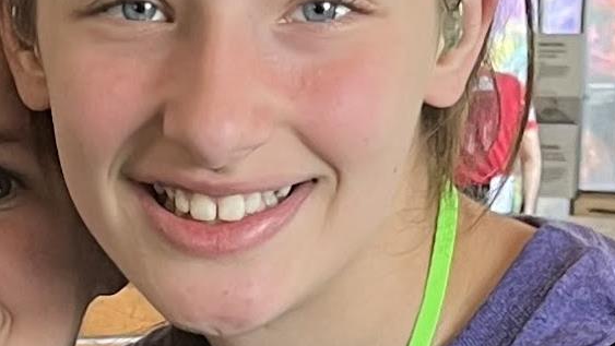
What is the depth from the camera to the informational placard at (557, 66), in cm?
891.4
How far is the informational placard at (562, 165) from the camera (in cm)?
887.5
